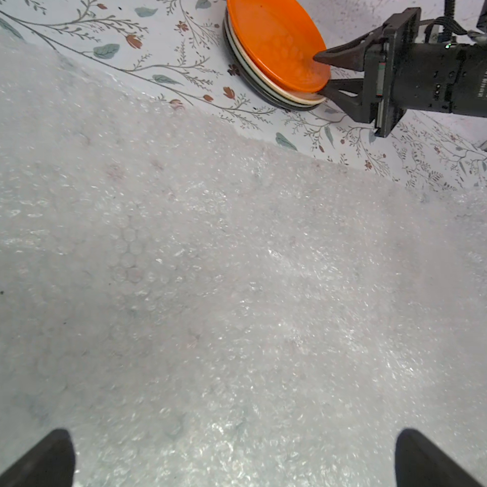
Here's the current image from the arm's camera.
Fingertips to the bubble wrap at (197, 270), what's the distance? Use cm.
Answer:
approx 17.7cm
